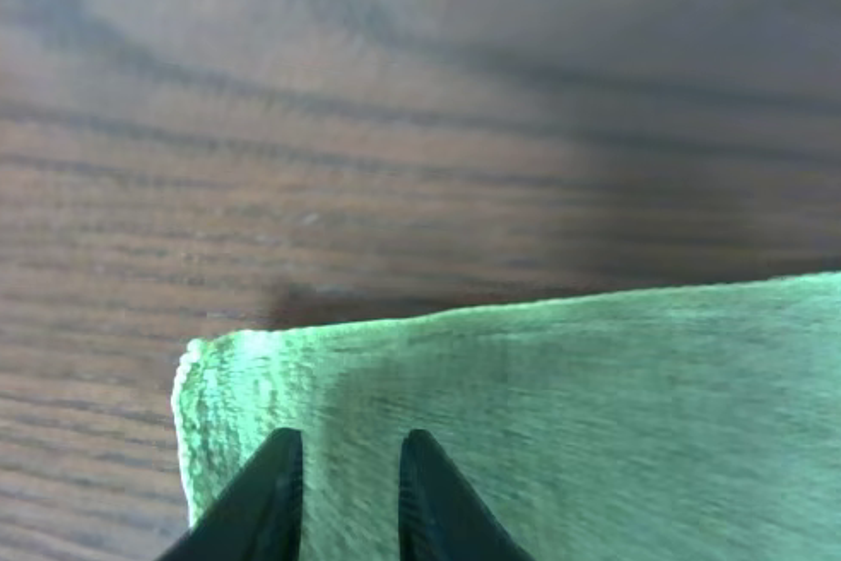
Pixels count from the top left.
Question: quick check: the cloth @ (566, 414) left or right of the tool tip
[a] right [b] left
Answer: a

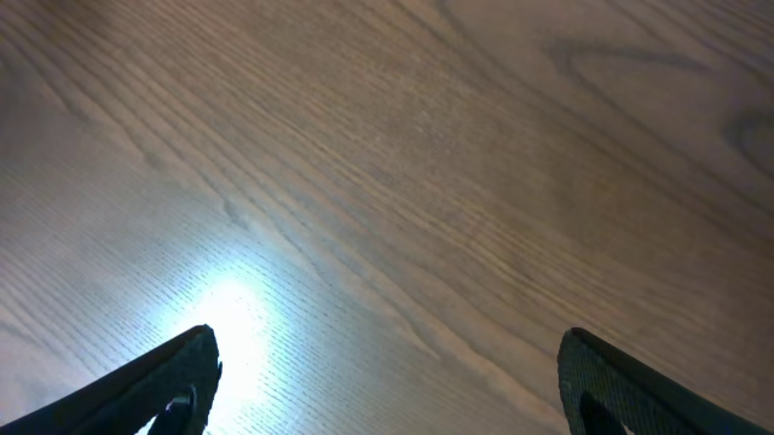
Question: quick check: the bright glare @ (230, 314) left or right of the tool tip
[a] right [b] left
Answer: b

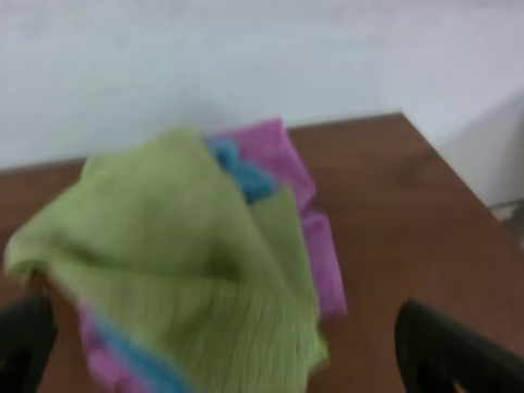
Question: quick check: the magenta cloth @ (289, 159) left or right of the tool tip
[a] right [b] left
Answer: a

